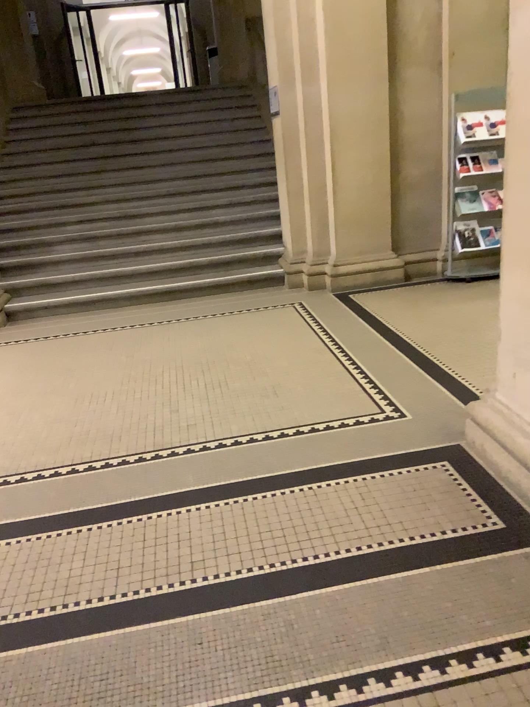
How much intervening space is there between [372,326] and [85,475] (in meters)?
2.47

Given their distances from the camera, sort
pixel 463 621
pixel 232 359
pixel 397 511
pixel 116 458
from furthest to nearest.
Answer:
pixel 232 359
pixel 116 458
pixel 397 511
pixel 463 621

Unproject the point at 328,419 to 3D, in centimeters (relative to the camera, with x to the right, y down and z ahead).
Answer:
(34, 39, 305)

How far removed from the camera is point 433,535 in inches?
83.0

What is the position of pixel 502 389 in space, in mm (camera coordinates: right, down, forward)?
(994, 182, 2441)

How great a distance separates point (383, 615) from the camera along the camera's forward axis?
1.79 m

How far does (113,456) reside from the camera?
2.92 m

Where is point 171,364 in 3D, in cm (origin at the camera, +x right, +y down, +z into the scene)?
(-64, 13, 406)

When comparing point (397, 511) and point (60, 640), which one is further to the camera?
point (397, 511)

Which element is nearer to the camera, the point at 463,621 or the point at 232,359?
the point at 463,621

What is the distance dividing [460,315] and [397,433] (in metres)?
1.98

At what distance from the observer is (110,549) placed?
222cm

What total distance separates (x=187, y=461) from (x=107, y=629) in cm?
103

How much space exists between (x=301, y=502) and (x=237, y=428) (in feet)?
2.51

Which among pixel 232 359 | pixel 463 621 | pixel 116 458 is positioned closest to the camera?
pixel 463 621

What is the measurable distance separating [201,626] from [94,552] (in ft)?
1.98

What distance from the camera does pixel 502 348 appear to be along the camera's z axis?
2387 mm

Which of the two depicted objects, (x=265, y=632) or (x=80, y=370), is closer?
(x=265, y=632)

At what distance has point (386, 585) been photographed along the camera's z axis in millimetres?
1909

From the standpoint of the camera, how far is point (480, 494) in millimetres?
2301

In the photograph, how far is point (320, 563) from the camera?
2035 millimetres

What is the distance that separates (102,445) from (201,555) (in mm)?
1122

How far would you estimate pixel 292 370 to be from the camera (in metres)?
3.74
